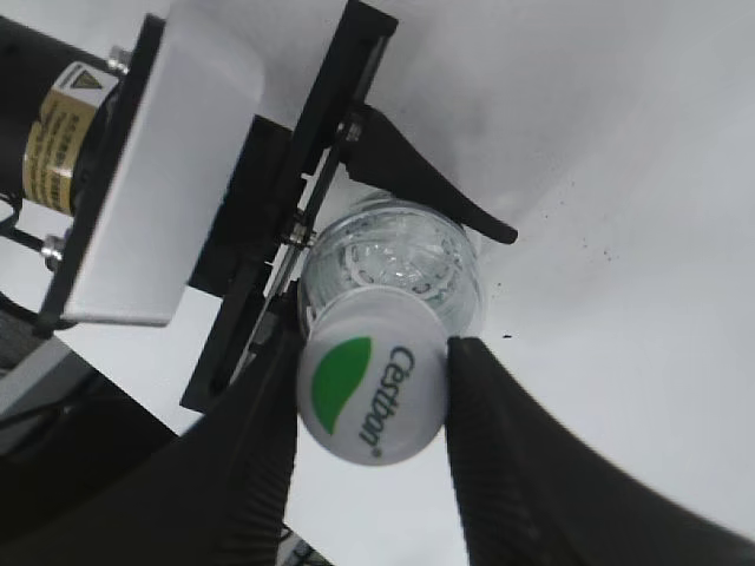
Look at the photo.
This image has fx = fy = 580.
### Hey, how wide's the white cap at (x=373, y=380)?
A grasp on the white cap at (x=373, y=380) requires a jaw opening of about 2.9 centimeters.

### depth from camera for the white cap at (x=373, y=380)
From the lens, the white cap at (x=373, y=380) is about 11.0 centimeters away.

